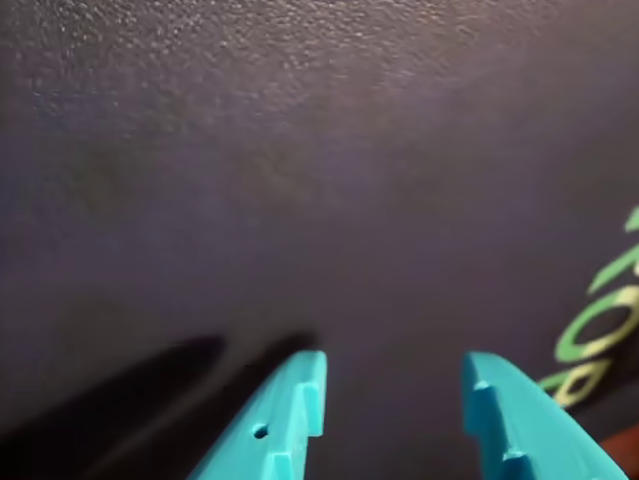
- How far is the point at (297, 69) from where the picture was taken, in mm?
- around 99 millimeters
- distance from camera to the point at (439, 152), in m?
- around 0.128 meters
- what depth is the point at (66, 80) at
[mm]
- around 82 millimeters
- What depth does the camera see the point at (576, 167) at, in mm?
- around 155 millimeters
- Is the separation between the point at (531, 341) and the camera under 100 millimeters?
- nope
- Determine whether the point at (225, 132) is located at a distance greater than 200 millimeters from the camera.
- nope
